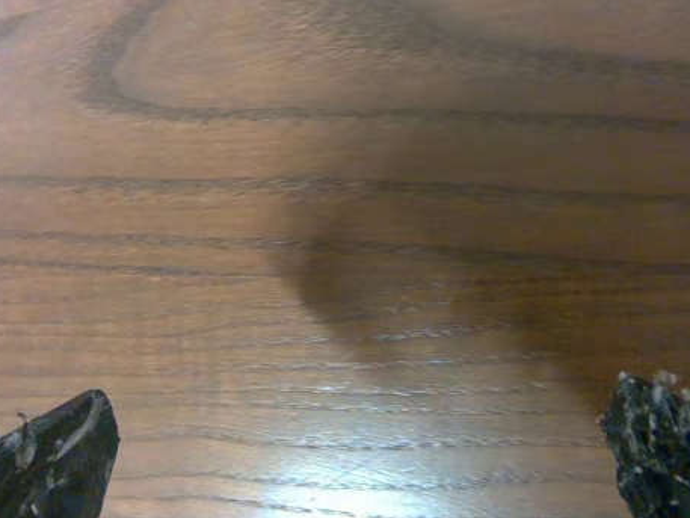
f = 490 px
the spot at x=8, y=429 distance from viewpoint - 18 centimeters
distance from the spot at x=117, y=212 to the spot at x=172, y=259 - 3 centimeters
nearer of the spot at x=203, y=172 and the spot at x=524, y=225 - the spot at x=524, y=225
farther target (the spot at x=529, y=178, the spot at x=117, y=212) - the spot at x=117, y=212
